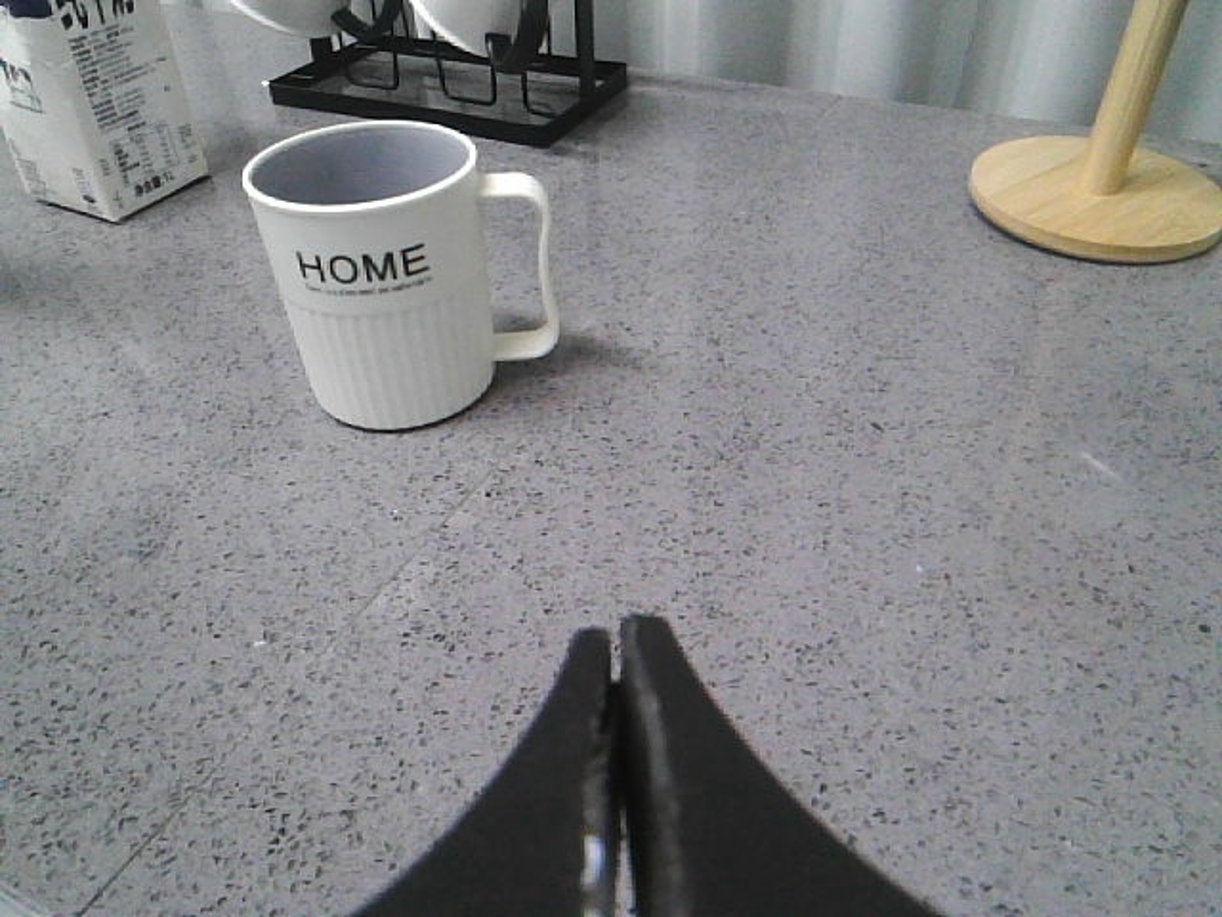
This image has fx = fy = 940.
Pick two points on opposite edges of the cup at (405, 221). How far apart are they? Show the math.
True size ~ 11.2 cm
Opposite edges: (372, 122), (466, 405)
Size in the image = sqrt((466 - 372)**2 + (405 - 122)**2) = 298 px
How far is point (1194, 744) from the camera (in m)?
0.26
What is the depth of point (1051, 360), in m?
0.41
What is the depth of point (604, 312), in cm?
44.2
